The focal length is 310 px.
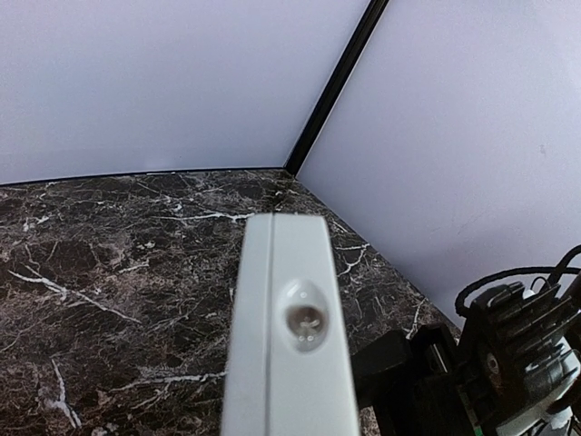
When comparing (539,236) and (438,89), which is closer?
(539,236)

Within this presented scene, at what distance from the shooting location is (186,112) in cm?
53.5

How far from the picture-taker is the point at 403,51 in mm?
631

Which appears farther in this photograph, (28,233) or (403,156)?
(403,156)

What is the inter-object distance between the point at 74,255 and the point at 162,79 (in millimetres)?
313

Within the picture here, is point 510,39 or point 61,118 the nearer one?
point 61,118

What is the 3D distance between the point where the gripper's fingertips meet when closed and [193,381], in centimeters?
23.1

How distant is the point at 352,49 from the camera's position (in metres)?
0.70

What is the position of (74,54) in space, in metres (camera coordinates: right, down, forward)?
(-0.294, -0.232, 0.329)

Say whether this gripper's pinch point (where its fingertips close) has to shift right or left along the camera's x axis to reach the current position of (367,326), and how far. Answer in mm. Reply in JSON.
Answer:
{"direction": "right", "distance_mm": 128}

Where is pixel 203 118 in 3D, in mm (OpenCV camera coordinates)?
(-153, -195, 571)

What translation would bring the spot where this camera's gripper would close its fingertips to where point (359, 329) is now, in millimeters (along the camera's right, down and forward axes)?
(112, 111, 348)

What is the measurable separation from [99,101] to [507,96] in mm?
761

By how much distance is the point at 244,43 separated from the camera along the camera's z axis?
1.695 feet

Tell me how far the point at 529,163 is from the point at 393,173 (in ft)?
1.05

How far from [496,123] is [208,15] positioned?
591 millimetres

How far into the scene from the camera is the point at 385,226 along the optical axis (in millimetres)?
727

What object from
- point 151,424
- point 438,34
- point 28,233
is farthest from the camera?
point 438,34

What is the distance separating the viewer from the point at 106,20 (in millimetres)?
329

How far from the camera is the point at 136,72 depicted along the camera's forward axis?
16.45 inches

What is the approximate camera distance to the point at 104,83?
391mm

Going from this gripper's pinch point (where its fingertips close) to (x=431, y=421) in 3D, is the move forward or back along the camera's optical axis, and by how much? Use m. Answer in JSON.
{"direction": "back", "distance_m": 0.017}

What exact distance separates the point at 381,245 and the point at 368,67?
448mm

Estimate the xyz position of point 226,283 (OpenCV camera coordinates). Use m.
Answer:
(-0.075, 0.086, 0.406)

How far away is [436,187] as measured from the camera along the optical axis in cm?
63.5

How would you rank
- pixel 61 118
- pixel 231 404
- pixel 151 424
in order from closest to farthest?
pixel 231 404 → pixel 151 424 → pixel 61 118

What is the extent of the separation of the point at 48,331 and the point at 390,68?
807 millimetres
